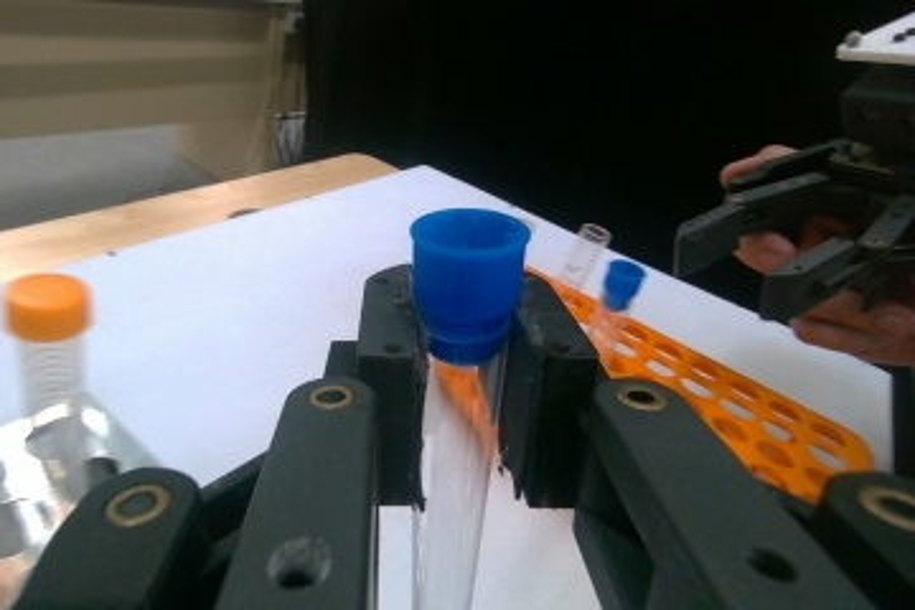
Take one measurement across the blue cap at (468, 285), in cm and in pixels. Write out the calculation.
True size ≈ 1.7 cm
Edge pixels: (413, 285), (522, 285)
Size in pixels = 522 − 413 = 109 px
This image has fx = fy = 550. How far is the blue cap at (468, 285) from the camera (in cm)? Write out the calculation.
Depth = focal length × true size ÷ size in pixels = 550 × 1.7 ÷ 109 = 8.6 cm
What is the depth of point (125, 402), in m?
0.290
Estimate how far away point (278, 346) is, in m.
0.351
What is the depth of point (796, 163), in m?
0.280
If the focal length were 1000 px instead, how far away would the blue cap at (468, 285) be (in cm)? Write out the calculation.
Depth = focal length × true size ÷ size in pixels = 1000 × 1.7 ÷ 109 = 15.6 cm
